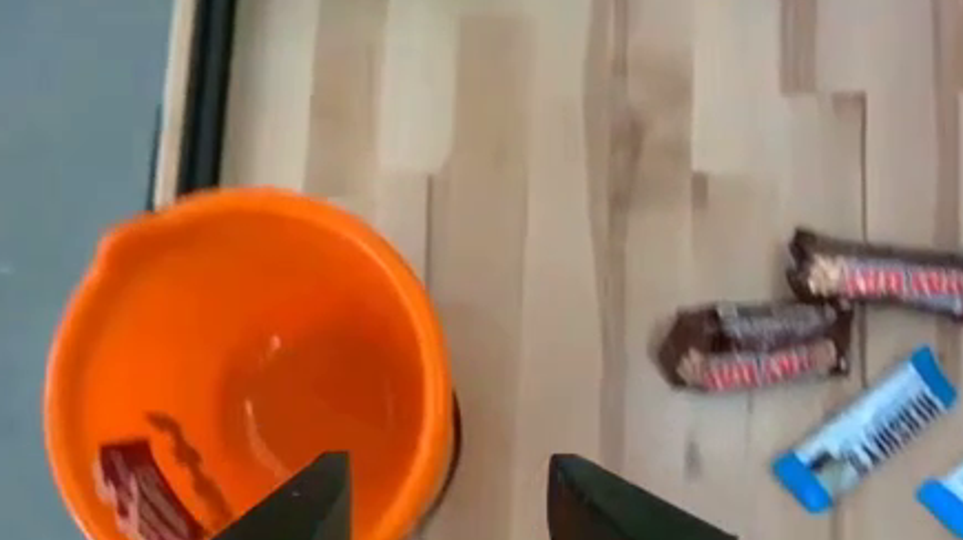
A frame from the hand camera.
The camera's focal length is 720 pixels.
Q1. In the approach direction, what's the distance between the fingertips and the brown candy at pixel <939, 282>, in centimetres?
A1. about 24.1 centimetres

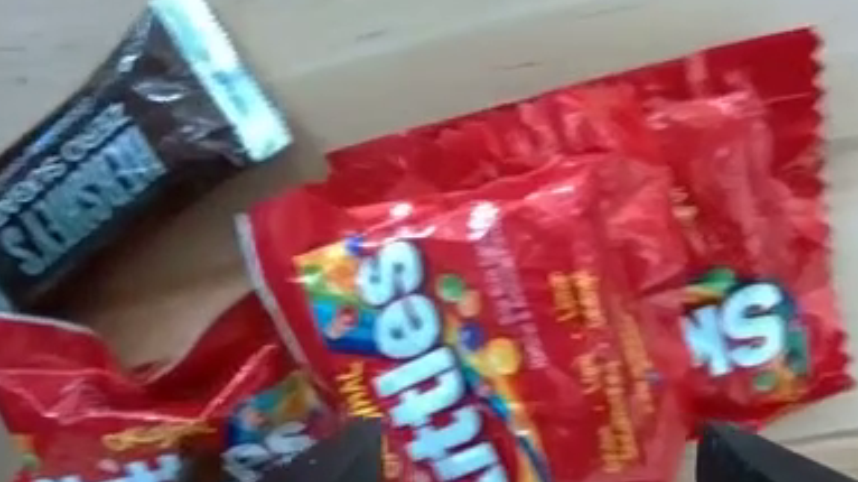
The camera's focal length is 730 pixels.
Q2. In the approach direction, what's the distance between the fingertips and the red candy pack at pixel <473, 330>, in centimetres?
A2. about 1.1 centimetres

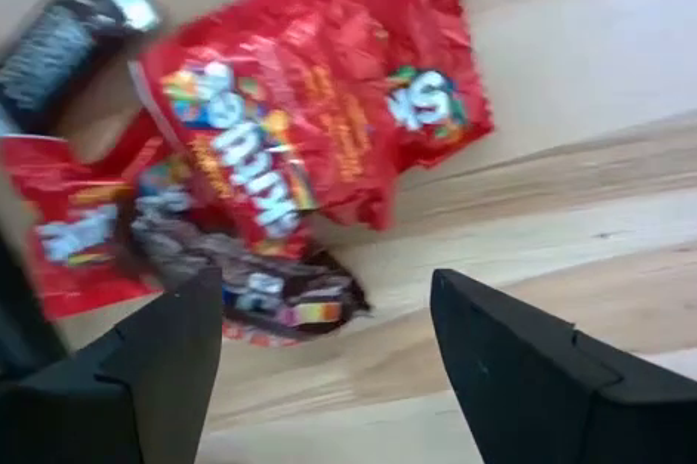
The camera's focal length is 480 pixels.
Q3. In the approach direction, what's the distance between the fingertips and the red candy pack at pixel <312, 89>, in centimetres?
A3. about 4.0 centimetres

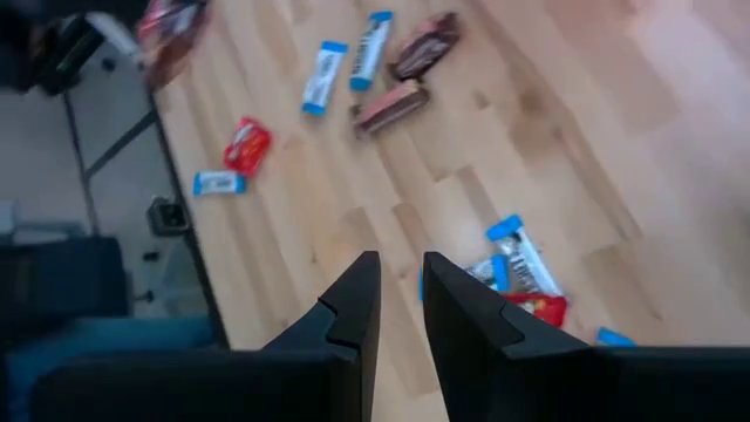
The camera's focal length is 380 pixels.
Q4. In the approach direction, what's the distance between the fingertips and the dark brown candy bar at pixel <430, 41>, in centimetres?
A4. about 34.7 centimetres

